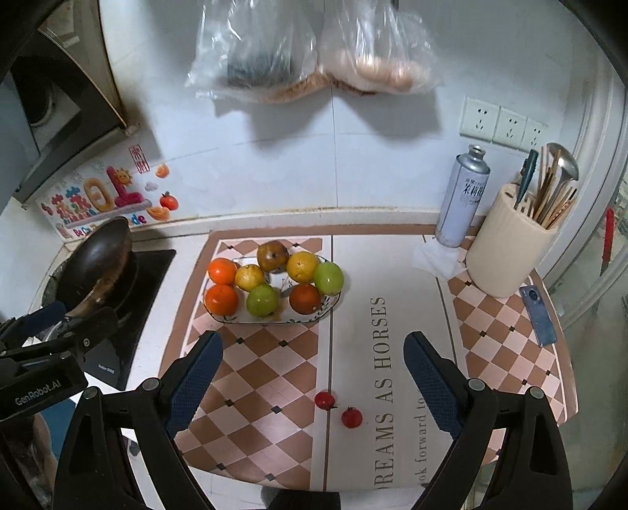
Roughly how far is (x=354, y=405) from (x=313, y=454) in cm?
10.2

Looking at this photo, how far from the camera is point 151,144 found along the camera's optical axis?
410 millimetres

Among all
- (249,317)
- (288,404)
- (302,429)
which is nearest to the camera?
(302,429)

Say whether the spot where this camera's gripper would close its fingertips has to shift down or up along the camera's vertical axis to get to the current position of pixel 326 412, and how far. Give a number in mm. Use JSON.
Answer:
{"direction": "down", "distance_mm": 189}

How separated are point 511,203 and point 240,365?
0.56 meters

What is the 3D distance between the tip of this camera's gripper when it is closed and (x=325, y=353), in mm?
282

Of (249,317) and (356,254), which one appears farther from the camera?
(356,254)

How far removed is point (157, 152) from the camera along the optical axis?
0.43 meters

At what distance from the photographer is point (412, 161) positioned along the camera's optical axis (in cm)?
44.2

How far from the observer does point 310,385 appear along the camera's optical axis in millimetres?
355

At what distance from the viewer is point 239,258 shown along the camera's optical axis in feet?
1.67

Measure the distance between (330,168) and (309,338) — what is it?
340 millimetres

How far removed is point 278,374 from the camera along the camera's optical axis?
37.1 cm

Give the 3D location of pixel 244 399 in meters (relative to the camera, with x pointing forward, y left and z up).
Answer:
(0.344, 0.111, -0.219)

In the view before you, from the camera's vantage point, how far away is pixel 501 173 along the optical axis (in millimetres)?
412

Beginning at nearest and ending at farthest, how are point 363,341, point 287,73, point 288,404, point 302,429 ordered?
point 287,73 → point 302,429 → point 288,404 → point 363,341

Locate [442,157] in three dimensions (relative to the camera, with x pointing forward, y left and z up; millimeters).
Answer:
(423, -275, 231)

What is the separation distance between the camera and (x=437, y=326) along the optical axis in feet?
1.29

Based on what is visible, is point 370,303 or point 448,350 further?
point 370,303

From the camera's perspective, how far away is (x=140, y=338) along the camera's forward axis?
1.389 feet

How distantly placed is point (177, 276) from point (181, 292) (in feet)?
0.18

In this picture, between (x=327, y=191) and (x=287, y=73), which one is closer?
(x=287, y=73)

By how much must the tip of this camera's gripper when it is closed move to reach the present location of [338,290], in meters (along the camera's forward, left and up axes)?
(0.280, -0.044, -0.005)

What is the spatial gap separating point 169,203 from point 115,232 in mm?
176

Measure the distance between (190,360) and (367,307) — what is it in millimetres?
386

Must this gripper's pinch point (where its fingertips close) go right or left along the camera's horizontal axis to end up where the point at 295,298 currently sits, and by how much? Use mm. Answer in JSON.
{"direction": "left", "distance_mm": 29}

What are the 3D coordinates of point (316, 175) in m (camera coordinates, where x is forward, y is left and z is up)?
(0.493, -0.009, 0.193)
